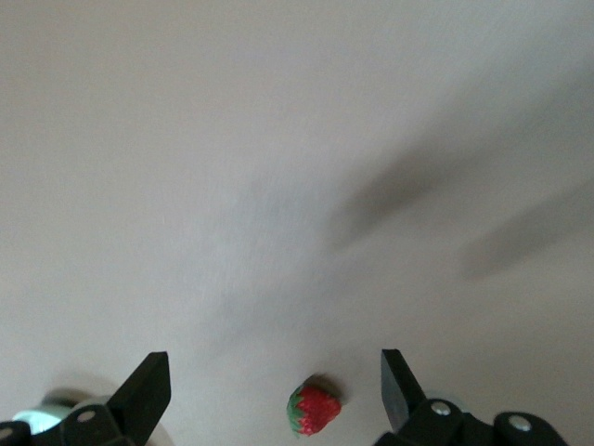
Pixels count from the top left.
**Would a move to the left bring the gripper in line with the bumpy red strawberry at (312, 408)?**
No.

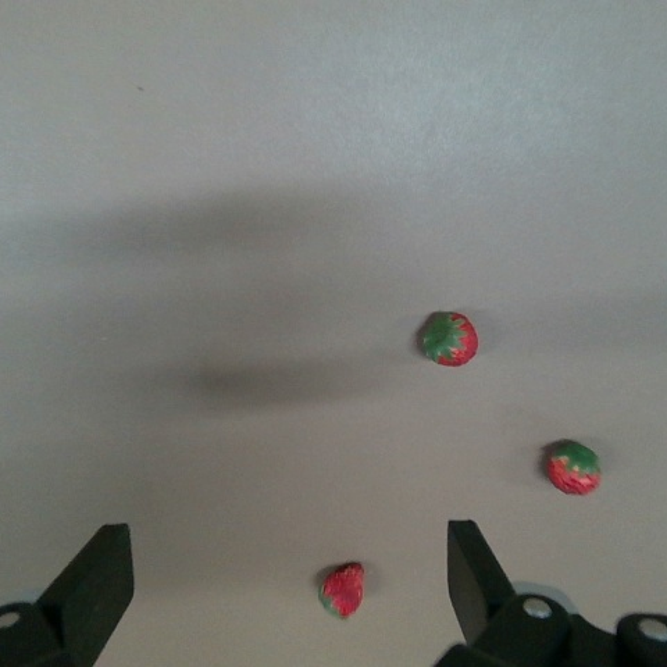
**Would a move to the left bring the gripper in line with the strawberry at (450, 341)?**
No.

